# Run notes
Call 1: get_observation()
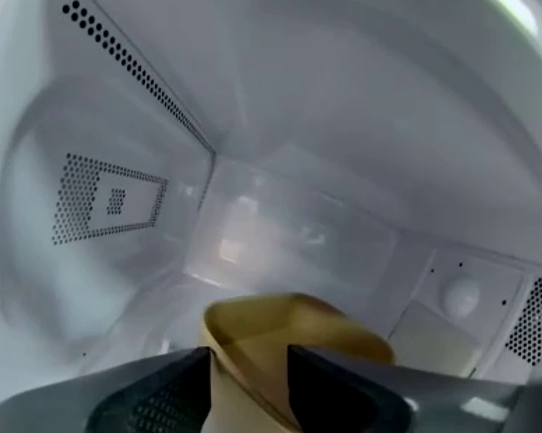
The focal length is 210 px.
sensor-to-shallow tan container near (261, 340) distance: 161mm.
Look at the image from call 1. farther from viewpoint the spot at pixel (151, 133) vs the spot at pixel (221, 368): The spot at pixel (151, 133).
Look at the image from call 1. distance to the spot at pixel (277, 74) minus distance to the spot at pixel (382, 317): -122mm.
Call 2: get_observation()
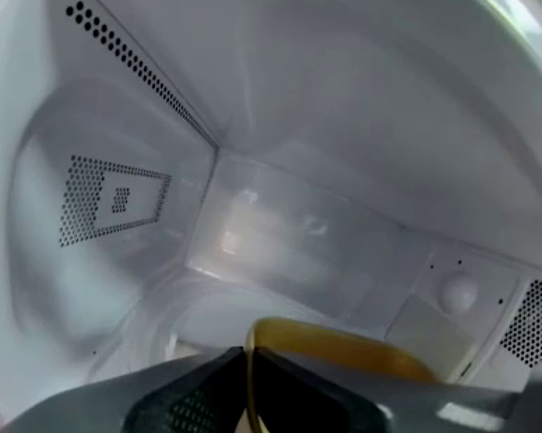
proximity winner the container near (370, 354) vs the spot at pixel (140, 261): The container near (370, 354).
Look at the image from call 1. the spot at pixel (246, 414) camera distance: 67mm.
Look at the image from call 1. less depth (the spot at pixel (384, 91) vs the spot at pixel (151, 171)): The spot at pixel (384, 91).
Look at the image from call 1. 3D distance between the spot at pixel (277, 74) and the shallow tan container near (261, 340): 191mm.
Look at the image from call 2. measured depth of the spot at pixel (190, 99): 140mm.
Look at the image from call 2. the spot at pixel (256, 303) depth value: 251mm.
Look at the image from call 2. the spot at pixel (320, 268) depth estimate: 283mm.
